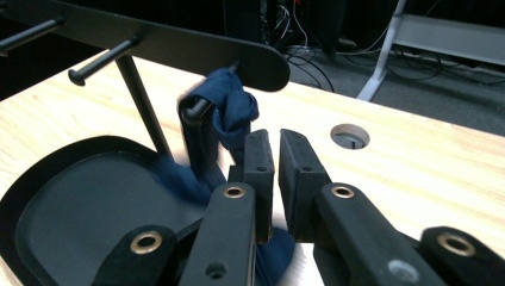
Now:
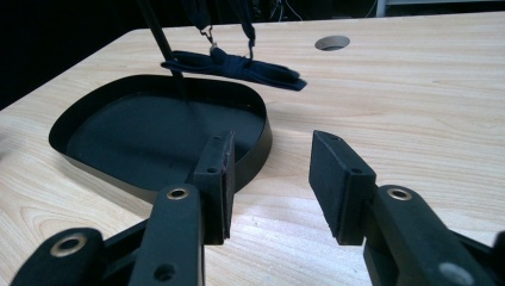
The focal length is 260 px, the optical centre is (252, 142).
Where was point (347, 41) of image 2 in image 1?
[366, 136]
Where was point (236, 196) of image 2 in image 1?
out of view
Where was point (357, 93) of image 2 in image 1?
hidden
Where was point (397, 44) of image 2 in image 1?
[421, 162]
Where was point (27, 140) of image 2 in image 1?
out of view
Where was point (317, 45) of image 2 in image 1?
[333, 134]
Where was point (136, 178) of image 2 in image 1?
out of view
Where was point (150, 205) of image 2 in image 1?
out of view
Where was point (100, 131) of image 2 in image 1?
[65, 206]
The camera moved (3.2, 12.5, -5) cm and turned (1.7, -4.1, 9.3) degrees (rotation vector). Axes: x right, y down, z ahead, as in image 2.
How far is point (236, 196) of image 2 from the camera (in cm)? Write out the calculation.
Match in image 1: out of view, so can't triangulate
Depth: about 22.2 cm
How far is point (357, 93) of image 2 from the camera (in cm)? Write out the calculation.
Match in image 1: hidden, so can't triangulate
Depth: about 28.2 cm
